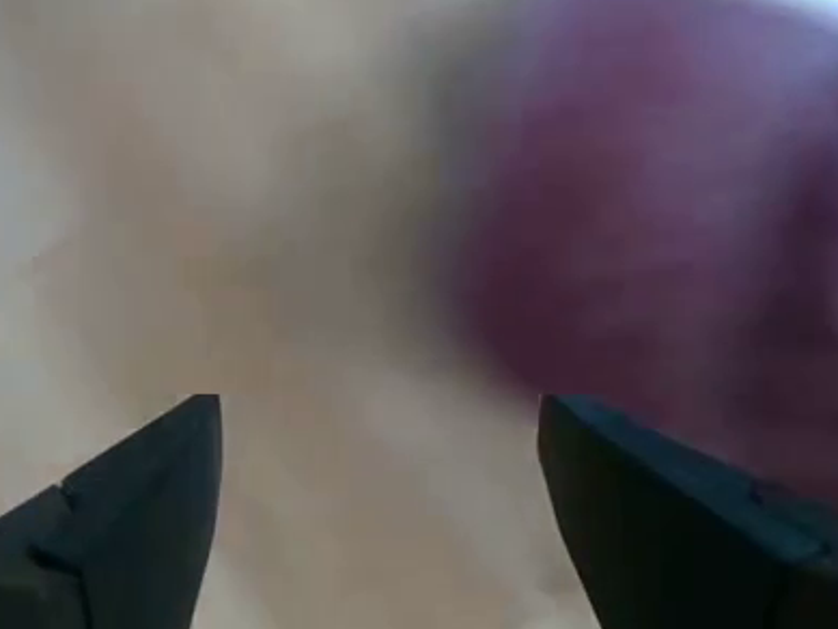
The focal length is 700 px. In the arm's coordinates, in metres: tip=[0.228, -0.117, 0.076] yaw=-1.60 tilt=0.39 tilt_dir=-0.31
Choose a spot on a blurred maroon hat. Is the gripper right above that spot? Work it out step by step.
Blurred maroon hat: at (703, 235)
Going straight down, the gripper lands at: (326, 373)
Error right in the picture ≈ 0.087 m
Error up in the picture ≈ 0.037 m
Picture right, in the arm's axes = (cos(yaw), sin(yaw)) = (cos(-1.60), sin(-1.60)) = (-0.029, -1.000)
Picture up, in the arm's axes = (-sin(yaw), cos(yaw)) = (1.000, -0.029)
Move = error right × picture right + error up × picture up = 0.087 × (-0.029, -1.000) + 0.037 × (1.000, -0.029) = (0.034, -0.088) m
Target = tip + move = (0.228, -0.117) + (0.034, -0.088) = (0.262, -0.205) m
Length of the move = √(0.034² + (-0.088)²) = 0.094 m
Lined up (within 0.02 m)? 0.094 ≥ 0.02, so no
